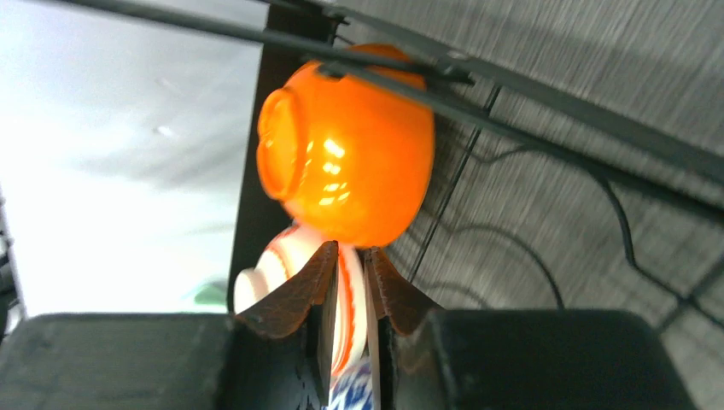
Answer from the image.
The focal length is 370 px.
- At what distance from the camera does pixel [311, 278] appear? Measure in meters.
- 0.105 meters
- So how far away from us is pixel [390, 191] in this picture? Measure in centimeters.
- 17.6 centimeters
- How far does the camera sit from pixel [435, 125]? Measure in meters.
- 0.206 meters
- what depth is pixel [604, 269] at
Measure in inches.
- 5.4 inches
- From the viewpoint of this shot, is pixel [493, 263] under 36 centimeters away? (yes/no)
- yes
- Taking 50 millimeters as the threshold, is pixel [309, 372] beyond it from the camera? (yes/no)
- yes
